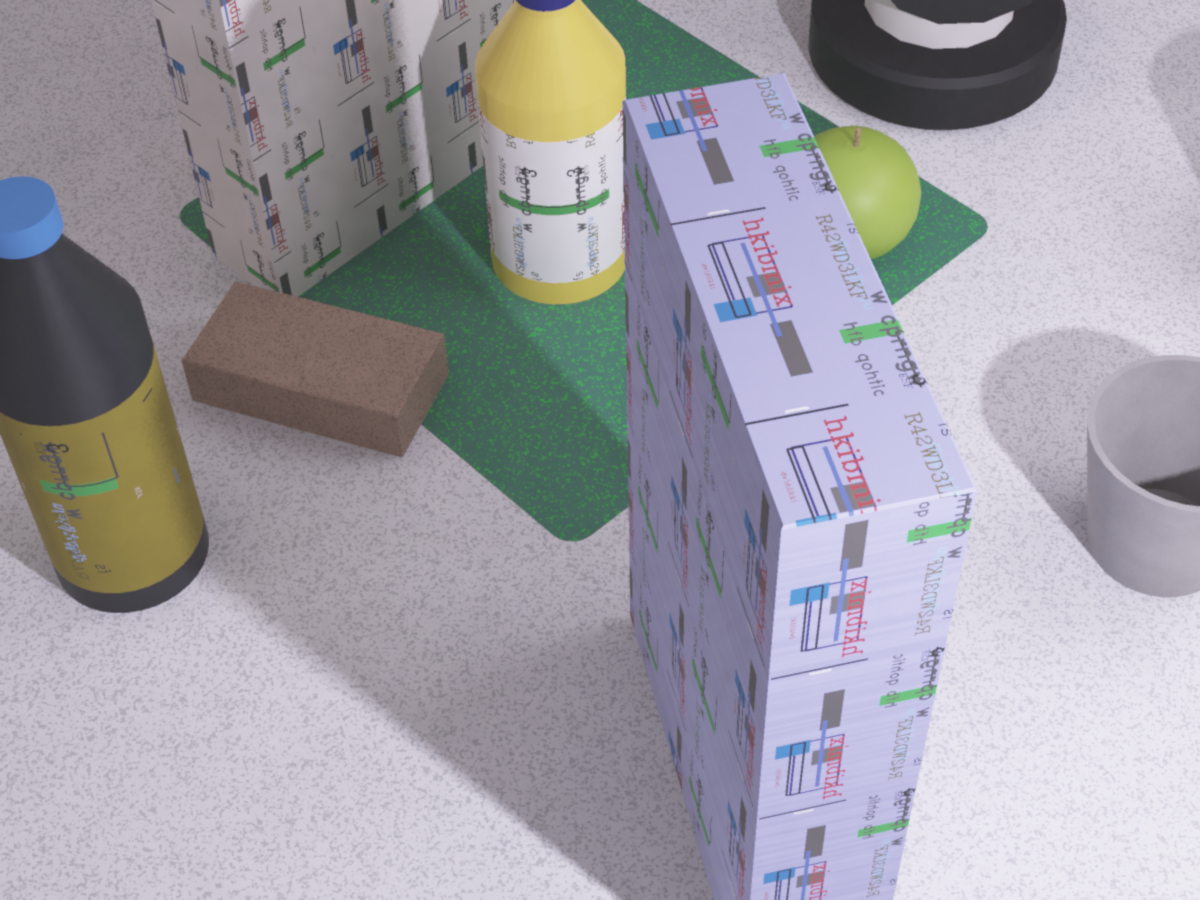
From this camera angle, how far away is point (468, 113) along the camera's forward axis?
0.979 metres

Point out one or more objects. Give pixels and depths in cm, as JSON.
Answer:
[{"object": "box", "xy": [779, 499], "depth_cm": 50.2}]

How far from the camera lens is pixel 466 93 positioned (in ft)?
3.179

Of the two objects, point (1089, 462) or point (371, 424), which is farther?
point (371, 424)

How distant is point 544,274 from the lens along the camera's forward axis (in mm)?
932

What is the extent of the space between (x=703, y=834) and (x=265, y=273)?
1.221 ft

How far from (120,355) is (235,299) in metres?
0.185

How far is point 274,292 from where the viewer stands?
91.4 centimetres

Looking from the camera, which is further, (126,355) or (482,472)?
(482,472)

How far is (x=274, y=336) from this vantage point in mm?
896

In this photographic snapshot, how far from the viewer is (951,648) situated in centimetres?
81.1

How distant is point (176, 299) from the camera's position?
0.955 meters

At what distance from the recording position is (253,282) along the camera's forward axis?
0.957m

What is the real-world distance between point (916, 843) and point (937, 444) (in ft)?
0.945

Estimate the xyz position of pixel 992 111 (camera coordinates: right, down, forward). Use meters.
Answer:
(0.207, -0.179, 1.014)

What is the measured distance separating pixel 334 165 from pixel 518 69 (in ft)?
0.392

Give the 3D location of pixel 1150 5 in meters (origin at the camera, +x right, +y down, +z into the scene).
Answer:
(0.312, -0.252, 1.089)

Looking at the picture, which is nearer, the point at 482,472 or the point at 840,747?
the point at 840,747
